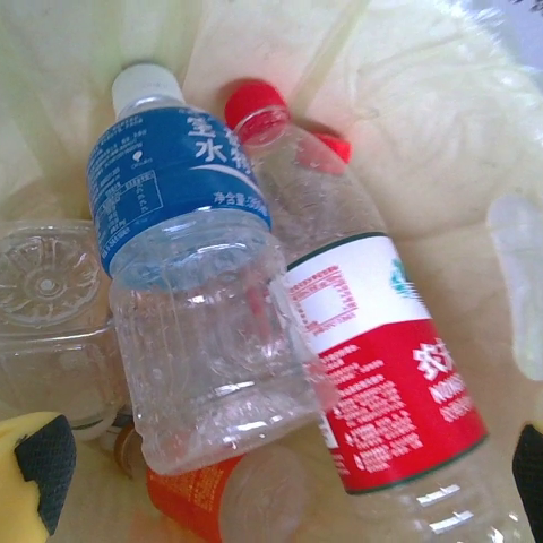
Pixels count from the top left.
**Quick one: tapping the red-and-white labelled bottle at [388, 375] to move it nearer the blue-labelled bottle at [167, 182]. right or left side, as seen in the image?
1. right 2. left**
1

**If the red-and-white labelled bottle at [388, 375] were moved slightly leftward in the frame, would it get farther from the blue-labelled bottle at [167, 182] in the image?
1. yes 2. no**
2

